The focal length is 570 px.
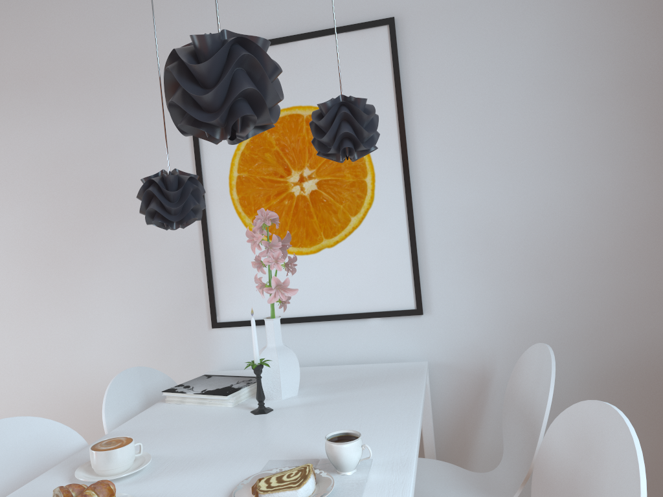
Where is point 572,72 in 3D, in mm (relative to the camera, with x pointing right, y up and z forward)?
(857, 562, 1904)

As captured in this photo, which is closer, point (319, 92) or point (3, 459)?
point (3, 459)

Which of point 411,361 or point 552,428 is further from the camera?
point 411,361

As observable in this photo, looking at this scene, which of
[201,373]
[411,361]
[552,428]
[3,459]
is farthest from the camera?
[201,373]

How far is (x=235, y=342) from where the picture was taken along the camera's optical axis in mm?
2197

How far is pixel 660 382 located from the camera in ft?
6.15

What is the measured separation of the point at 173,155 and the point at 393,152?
851 mm

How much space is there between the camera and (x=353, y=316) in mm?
2078

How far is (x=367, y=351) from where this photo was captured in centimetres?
209

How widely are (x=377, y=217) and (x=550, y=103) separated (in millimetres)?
691

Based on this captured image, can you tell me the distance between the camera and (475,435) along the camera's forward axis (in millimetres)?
2009

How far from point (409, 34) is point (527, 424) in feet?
4.39

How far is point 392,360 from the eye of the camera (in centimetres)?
207

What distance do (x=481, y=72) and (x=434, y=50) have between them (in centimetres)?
18

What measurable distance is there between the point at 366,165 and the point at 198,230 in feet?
2.28

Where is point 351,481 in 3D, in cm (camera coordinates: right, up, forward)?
(7, -46, 109)

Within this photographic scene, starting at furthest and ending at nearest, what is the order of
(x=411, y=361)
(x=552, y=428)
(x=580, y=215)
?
(x=411, y=361)
(x=580, y=215)
(x=552, y=428)

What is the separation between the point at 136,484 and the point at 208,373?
38.7 inches

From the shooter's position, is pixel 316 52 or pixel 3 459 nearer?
pixel 3 459

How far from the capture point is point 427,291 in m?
2.03

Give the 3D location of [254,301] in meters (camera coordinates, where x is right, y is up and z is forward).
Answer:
(-0.22, -0.22, 2.16)

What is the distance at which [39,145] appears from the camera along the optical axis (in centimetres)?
236

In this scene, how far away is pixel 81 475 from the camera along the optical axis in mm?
1219
